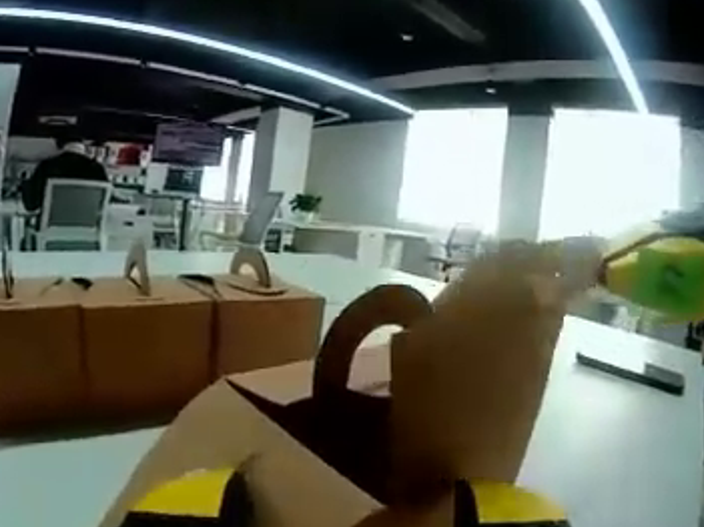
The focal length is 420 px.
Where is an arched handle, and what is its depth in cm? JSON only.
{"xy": [394, 303], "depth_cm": 14.5}
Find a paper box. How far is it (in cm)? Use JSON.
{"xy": [149, 327], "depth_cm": 25.9}
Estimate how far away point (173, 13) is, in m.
3.030
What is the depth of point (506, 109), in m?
4.304
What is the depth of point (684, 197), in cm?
301.9
